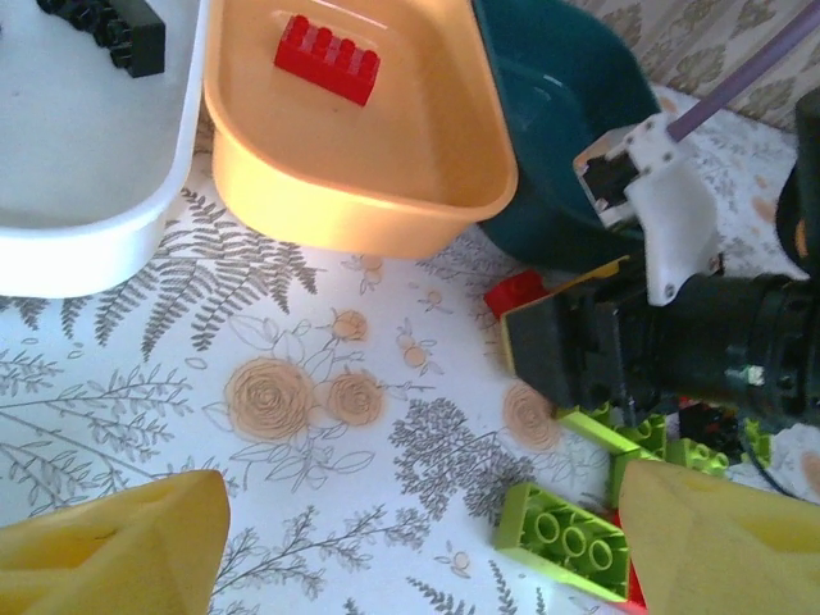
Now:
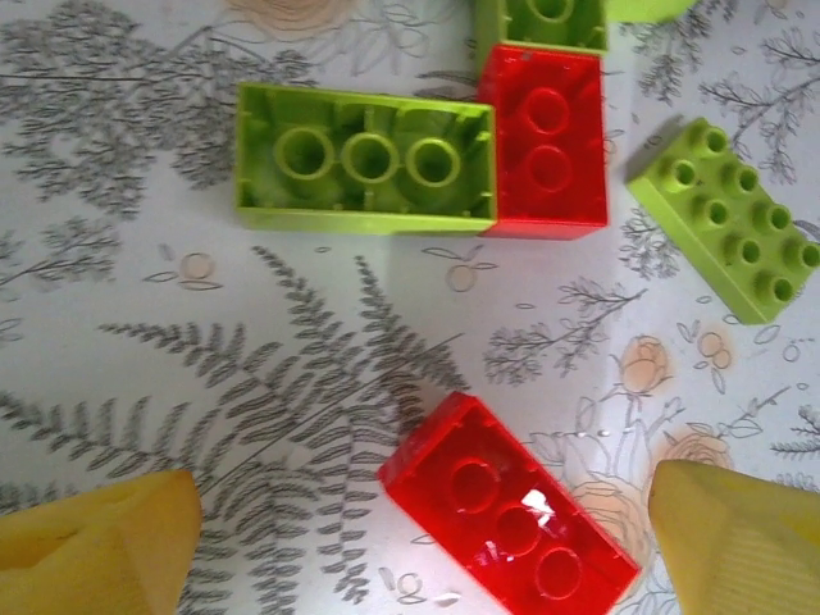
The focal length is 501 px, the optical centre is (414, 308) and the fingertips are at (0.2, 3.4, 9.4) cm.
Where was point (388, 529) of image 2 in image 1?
out of view
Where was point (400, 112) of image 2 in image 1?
[588, 521]
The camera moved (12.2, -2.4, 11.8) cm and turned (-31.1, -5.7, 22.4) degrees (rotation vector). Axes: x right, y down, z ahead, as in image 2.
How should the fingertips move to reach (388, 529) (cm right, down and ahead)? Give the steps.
Same point in image 1: out of view, so can't triangulate
Estimated depth ≈ 13.7 cm
Right of the camera = (x − centre x) × depth ÷ focal length = (388 − 414) × 13.7 ÷ 501 = -0.7 cm
Down from the camera = (y − centre y) × depth ÷ focal length = (529 − 308) × 13.7 ÷ 501 = 6.0 cm
Offset = (right, down, depth) − fingertips = (-0.7, 6.0, 13.7) − (0.2, 3.4, 9.4) = (-0.9, 2.6, 4.3) cm
Would the fingertips close on that exact spot? no
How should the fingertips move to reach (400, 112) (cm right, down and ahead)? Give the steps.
Same point in image 1: (588, 521)
Lens distortion: small
With the camera's turn undone = (588, 521) rotated by (31.1, 5.7, -22.4) degrees = (654, 154)
Parallax in x = 654 − 400 = 254 px
Pixels from centre = 654 − 414 = 240 px
Depth = (focal length × move right − pixels from centre × move ahead) ÷ parallax = (501 × 12.2 − 240 × 11.8) ÷ 254 = (6112.2 − 2832) ÷ 254 = 3280.2 ÷ 254 = 12.9 cm
Right of the camera = (x − centre x) × depth ÷ focal length = (400 − 414) × 12.9 ÷ 501 = -0.4 cm
Down from the camera = (y − centre y) × depth ÷ focal length = (112 − 308) × 12.9 ÷ 501 = -5.0 cm
Offset = (right, down, depth) − fingertips = (-0.4, -5.0, 12.9) − (0.2, 3.4, 9.4) = (-0.6, -8.4, 3.5) cm
Would the fingertips close on that exact spot? no
